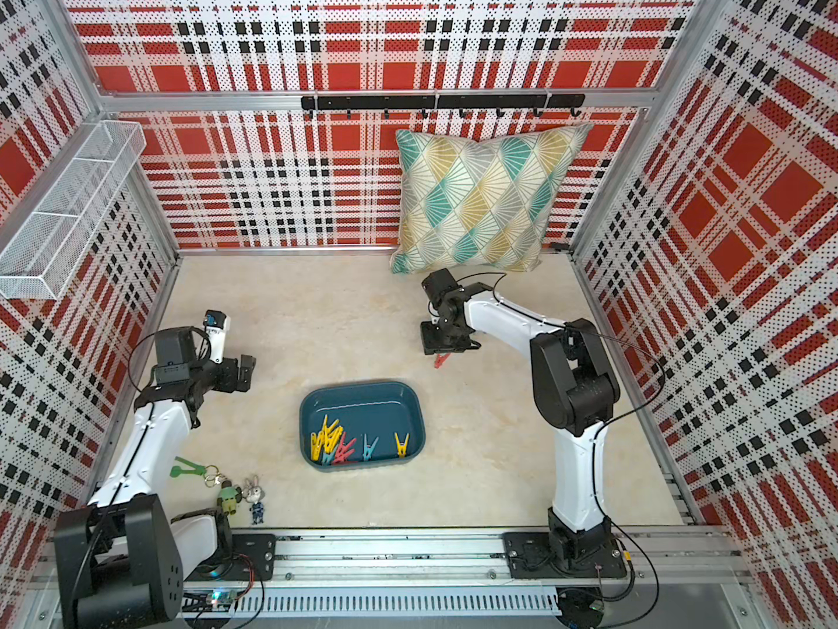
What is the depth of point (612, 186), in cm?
107.3
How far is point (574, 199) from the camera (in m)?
1.157
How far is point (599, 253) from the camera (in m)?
1.185
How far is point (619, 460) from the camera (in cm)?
86.5
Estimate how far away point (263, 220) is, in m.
1.224
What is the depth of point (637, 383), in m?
1.022
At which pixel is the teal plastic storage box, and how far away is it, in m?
(394, 406), 0.933 m
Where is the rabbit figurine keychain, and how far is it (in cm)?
(254, 494), 79.7 cm
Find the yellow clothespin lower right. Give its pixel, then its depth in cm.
(401, 447), 86.6 cm
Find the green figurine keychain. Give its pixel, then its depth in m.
(231, 495), 0.807 m
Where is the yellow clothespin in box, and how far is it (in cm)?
(327, 439), 86.7 cm
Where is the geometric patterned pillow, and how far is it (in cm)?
(485, 203), 95.6 cm
